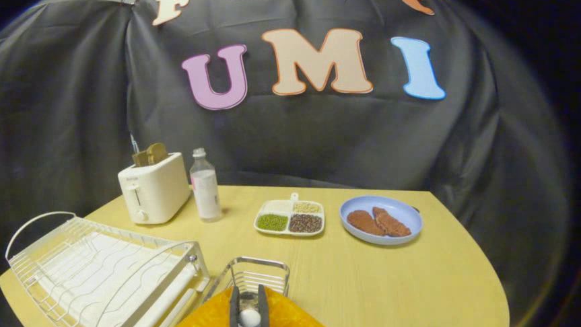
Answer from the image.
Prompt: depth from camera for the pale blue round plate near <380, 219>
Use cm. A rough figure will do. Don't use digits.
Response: Forty-four centimetres

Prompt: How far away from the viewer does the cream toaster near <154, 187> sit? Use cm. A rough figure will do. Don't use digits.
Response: Forty-five centimetres

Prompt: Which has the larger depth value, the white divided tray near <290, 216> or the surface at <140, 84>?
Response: The surface at <140, 84>

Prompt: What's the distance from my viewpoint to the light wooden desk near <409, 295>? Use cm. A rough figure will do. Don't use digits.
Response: Twenty-five centimetres

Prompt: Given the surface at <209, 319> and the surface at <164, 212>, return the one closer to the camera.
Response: The surface at <209, 319>

